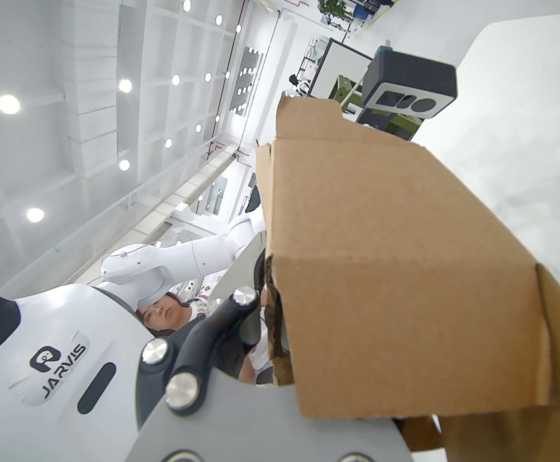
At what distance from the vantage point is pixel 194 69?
4.591m

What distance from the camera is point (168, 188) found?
5740mm

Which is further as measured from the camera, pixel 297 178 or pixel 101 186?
pixel 101 186

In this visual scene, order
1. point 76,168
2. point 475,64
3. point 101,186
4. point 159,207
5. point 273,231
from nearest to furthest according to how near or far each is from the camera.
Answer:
point 273,231, point 475,64, point 76,168, point 101,186, point 159,207

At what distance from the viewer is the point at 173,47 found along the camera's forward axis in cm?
390.2

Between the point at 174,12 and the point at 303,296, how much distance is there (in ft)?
17.280

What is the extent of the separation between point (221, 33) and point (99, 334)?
6089 mm

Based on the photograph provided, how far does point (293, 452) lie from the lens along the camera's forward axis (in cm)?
4.7

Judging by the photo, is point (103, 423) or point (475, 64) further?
point (475, 64)

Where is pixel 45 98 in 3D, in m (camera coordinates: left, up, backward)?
(3.079, 1.736, -2.772)

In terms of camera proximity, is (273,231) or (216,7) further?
(216,7)

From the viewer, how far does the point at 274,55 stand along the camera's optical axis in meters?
4.623

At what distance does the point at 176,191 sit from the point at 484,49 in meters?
6.458

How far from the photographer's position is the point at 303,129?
0.404 feet

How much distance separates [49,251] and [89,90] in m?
2.590

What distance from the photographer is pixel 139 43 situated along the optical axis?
332.2cm

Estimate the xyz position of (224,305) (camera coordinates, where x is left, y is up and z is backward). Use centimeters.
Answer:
(1.9, -2.5, -8.0)

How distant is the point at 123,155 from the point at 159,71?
164.2 centimetres

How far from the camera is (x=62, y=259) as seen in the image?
150.92 inches

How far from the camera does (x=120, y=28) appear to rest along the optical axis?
3.169 metres

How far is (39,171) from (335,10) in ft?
15.959

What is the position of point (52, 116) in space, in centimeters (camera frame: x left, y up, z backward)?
(313.0, 157.6, -296.0)

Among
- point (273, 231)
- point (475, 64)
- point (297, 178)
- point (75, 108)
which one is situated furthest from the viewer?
point (75, 108)
